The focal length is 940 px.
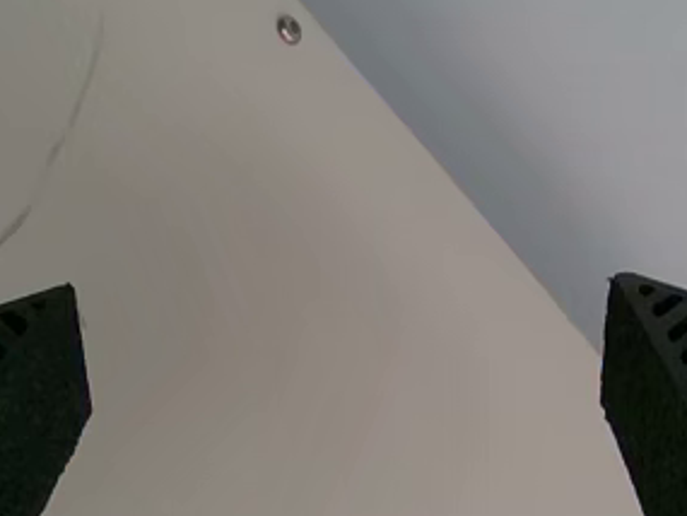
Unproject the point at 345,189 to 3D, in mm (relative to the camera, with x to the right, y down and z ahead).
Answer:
(2, -33, 455)

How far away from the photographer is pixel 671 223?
21.74 inches

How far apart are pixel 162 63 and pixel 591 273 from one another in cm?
32.5

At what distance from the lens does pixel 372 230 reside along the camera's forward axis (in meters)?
0.463

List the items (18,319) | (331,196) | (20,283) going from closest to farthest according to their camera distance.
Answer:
(18,319)
(20,283)
(331,196)

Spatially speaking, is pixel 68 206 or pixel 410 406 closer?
pixel 68 206

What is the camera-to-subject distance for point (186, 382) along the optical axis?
0.362m

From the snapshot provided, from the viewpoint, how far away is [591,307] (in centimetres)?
62.4

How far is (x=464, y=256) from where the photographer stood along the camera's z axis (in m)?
0.511

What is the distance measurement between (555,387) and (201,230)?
10.05 inches

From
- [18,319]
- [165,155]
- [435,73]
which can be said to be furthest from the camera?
[435,73]

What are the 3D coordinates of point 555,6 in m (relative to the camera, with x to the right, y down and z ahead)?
(0.108, -0.128, 0.477)

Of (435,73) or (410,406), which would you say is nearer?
(410,406)

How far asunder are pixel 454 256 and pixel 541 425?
0.111 meters

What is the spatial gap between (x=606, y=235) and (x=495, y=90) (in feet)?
0.398

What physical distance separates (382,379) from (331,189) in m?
0.093

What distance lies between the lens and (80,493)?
32.0 centimetres

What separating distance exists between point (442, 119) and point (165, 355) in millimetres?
258

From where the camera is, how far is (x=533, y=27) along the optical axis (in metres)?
0.490

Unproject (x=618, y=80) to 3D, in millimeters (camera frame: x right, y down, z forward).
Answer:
(147, -94, 496)

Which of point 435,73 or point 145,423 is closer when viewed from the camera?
point 145,423

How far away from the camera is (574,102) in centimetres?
51.4

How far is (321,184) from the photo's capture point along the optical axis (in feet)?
1.461
